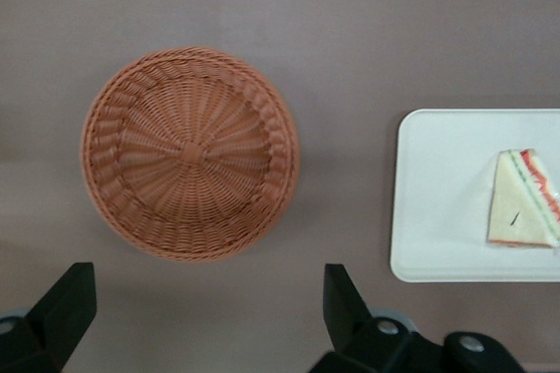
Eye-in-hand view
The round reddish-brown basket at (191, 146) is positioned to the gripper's left.
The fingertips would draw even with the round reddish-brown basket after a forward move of 0.399 metres.
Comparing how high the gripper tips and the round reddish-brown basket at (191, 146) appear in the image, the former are lower.
